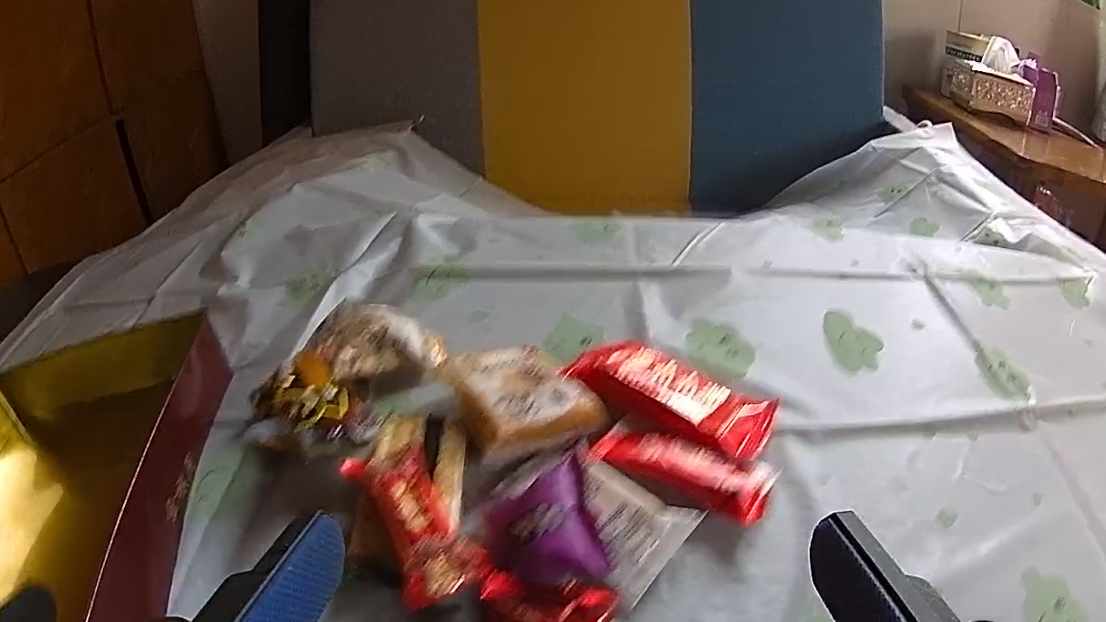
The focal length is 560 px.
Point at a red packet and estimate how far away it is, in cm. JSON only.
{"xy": [633, 376], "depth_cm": 29.7}
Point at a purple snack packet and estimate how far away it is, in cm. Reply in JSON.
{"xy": [542, 533], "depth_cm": 20.8}
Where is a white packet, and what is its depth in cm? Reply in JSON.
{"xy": [637, 529], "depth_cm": 23.2}
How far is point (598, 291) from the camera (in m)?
0.406
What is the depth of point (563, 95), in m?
0.914
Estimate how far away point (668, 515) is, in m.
0.234
